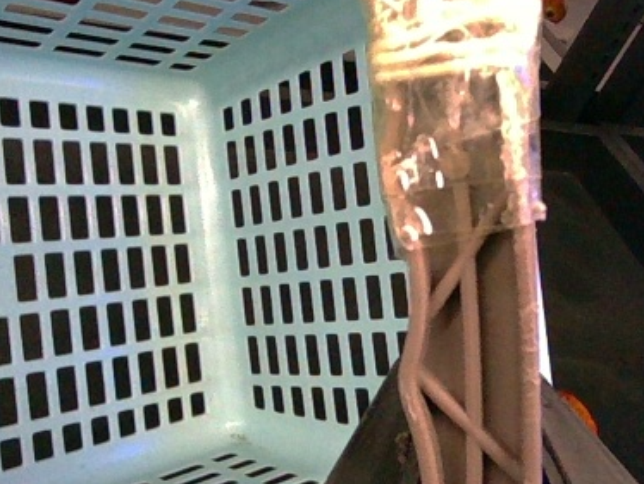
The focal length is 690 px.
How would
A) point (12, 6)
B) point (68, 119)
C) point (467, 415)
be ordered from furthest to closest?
point (68, 119), point (12, 6), point (467, 415)

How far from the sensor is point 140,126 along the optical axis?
0.372m

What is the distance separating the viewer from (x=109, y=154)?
0.364 m

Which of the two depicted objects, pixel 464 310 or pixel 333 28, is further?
pixel 333 28

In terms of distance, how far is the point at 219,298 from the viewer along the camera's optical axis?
38.2cm

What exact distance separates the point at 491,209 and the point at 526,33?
0.069ft

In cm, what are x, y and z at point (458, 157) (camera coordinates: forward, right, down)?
(7.4, 1.5, -0.9)

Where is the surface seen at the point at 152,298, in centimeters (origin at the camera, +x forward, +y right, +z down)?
(37.1, -8.8, 3.0)

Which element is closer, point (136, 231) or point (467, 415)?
point (467, 415)

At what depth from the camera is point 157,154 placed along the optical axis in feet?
1.235

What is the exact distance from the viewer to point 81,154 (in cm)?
35.6

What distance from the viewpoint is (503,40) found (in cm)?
7.5

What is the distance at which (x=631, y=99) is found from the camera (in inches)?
42.65

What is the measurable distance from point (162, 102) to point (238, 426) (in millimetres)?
177

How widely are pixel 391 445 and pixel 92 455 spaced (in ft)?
0.976

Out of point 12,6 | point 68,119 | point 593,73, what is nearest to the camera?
point 12,6

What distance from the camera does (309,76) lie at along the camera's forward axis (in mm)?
328

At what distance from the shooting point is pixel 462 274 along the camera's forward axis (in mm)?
72

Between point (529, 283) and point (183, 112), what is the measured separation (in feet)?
1.095

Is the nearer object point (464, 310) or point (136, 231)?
point (464, 310)

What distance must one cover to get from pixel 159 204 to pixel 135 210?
0.043 ft

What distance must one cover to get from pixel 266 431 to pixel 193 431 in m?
0.037

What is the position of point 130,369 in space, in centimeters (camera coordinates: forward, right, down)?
(35.8, -9.6, 6.4)
